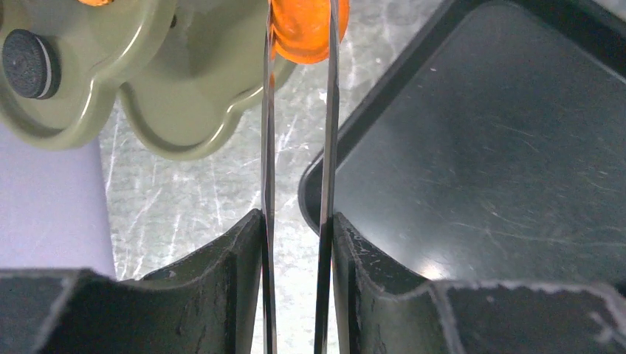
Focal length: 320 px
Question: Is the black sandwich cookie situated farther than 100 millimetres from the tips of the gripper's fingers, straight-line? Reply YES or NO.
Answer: YES

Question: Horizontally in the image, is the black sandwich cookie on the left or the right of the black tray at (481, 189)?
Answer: Left

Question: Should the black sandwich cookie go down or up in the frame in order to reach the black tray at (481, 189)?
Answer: Down

